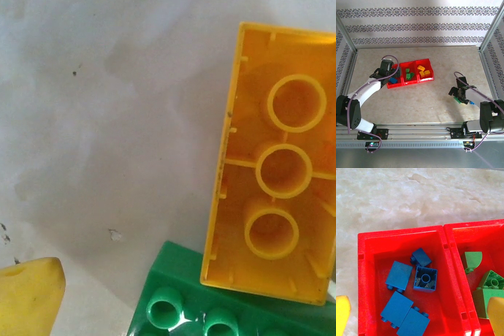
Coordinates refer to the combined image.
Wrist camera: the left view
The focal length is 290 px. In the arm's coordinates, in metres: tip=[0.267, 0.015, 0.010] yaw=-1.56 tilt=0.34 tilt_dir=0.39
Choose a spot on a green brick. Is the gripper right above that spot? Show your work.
Green brick: at (211, 307)
Where the gripper would land: (205, 272)
Offset right in the picture ~ 0.004 m
Offset up in the picture ~ 0.000 m
Picture right, in the arm's axes = (cos(yaw), sin(yaw)) = (cos(-1.56), sin(-1.56)) = (0.011, -1.000)
Picture up, in the arm's axes = (-sin(yaw), cos(yaw)) = (1.000, 0.011)
Move = offset right * picture right + offset up * picture up = 0.004 * (0.011, -1.000) + 0.000 * (1.000, 0.011) = (0.000, -0.004) m
Target = tip + move = (0.267, 0.015) + (0.000, -0.004) = (0.267, 0.011) m
Distance to move = sqrt(0.000**2 + (-0.004)**2) = 0.004 m
Lined up (within 0.02 m)? 0.004 < 0.02, so yes
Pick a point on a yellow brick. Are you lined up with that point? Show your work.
Yellow brick: at (291, 169)
Where the gripper would land: (205, 272)
Offset right in the picture ~ 0.024 m
Offset up in the picture ~ 0.037 m
Picture right, in the arm's axes = (cos(yaw), sin(yaw)) = (cos(-1.56), sin(-1.56)) = (0.011, -1.000)
Picture up, in the arm's axes = (-sin(yaw), cos(yaw)) = (1.000, 0.011)
Move = offset right * picture right + offset up * picture up = 0.024 * (0.011, -1.000) + 0.037 * (1.000, 0.011) = (0.037, -0.024) m
Target = tip + move = (0.267, 0.015) + (0.037, -0.024) = (0.304, -0.009) m
Distance to move = sqrt(0.037**2 + (-0.024)**2) = 0.044 m
Lined up (within 0.02 m)? 0.044 >= 0.02, so no
